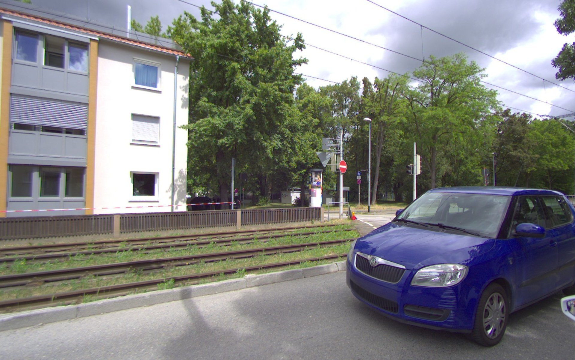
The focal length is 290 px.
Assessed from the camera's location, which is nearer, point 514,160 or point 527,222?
point 527,222

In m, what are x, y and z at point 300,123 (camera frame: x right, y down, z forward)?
(0.63, -3.28, 17.06)

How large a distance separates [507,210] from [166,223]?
925 cm

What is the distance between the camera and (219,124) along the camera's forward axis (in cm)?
1406

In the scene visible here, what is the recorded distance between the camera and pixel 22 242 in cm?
793

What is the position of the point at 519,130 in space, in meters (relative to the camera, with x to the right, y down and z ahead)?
(29.35, -6.36, 37.71)

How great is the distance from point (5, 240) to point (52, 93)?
7027 millimetres

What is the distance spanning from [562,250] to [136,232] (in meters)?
10.1

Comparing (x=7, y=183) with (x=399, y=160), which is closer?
(x=7, y=183)

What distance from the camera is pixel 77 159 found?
41.7 feet

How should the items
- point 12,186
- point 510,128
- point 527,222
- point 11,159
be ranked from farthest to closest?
point 510,128
point 12,186
point 11,159
point 527,222

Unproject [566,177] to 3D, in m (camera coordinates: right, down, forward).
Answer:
(49.78, -0.81, 53.12)

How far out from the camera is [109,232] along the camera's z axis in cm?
903

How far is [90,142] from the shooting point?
12.9 m

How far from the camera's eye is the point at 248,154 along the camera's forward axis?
49.9ft

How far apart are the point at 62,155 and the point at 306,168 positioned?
1069 inches

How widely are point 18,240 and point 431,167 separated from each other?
33.4m

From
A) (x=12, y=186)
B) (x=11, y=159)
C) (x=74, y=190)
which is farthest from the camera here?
(x=74, y=190)

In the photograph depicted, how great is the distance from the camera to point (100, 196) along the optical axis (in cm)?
1349

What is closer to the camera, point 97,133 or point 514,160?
point 97,133

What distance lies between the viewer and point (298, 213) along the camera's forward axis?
12646 millimetres

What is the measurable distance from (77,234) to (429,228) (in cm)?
942

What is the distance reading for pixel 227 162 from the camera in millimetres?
16700
